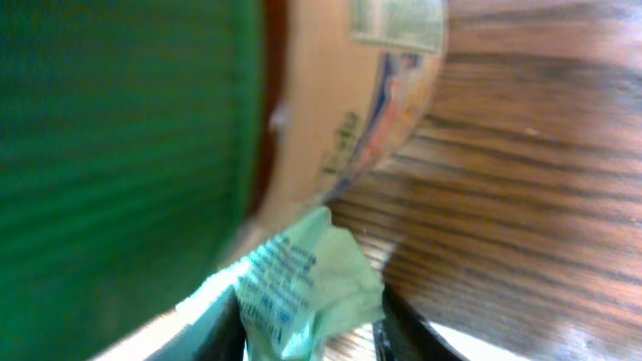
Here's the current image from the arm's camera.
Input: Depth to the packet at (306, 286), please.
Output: Looks like 8.3 cm.
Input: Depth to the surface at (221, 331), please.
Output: Looks like 6.7 cm.
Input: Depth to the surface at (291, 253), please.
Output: Looks like 8.7 cm.
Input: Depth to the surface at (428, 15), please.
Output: Looks like 6.7 cm.
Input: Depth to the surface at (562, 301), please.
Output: Looks like 7.6 cm.
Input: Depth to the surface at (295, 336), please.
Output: Looks like 7.9 cm.
